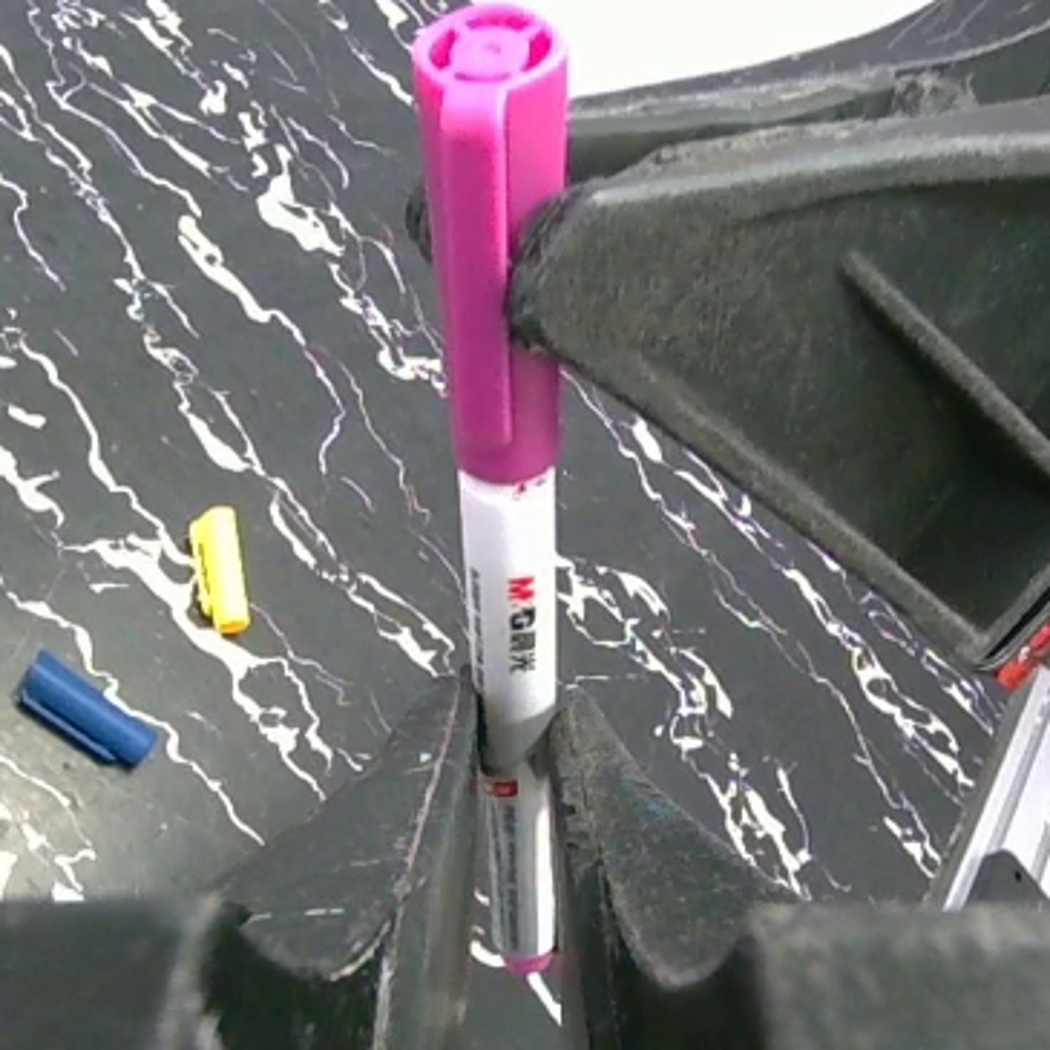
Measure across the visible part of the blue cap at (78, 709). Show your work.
Actual span ≈ 4.0 cm
Endpoints: (27, 674), (145, 756)
Span in the image = √((145 - 27)² + (756 - 674)²) = 144 px
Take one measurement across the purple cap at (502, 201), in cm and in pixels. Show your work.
Actual span ≈ 4.3 cm
Endpoints: (484, 5), (529, 475)
Span in the image = √((529 - 484)² + (475 - 5)²) = 472 px
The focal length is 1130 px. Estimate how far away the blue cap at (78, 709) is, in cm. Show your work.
Distance from the camera = focal length · actual span / span in the image = 1130 · 4.0 / 144 = 31.4 cm
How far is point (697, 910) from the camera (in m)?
0.079
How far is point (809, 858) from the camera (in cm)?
48.2
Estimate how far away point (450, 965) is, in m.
0.110
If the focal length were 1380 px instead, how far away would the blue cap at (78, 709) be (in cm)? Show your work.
Distance from the camera = focal length · actual span / span in the image = 1380 · 4.0 / 144 = 38.3 cm
